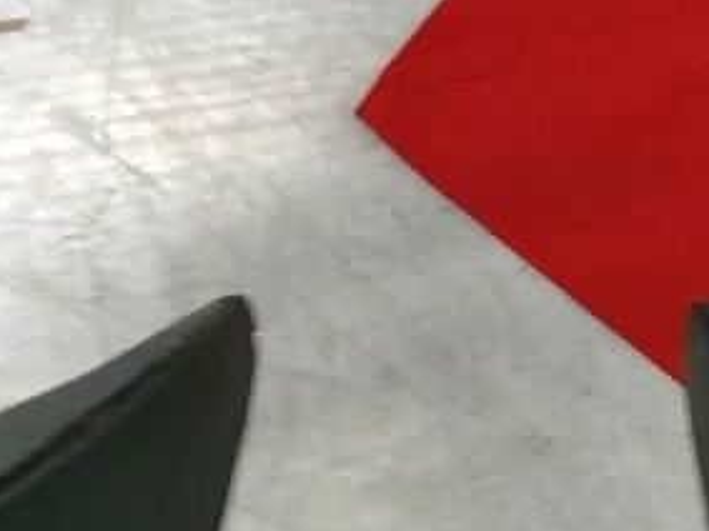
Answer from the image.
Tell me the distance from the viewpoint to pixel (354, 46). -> roughly 28.6cm
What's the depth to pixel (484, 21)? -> roughly 28.7cm
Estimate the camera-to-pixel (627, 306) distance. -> roughly 29.8cm
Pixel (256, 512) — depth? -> roughly 29.3cm
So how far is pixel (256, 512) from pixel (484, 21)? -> roughly 15.7cm
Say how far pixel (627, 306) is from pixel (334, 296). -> roughly 9.0cm
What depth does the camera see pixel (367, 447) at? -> roughly 29.5cm
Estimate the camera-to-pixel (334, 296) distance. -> roughly 29.1cm
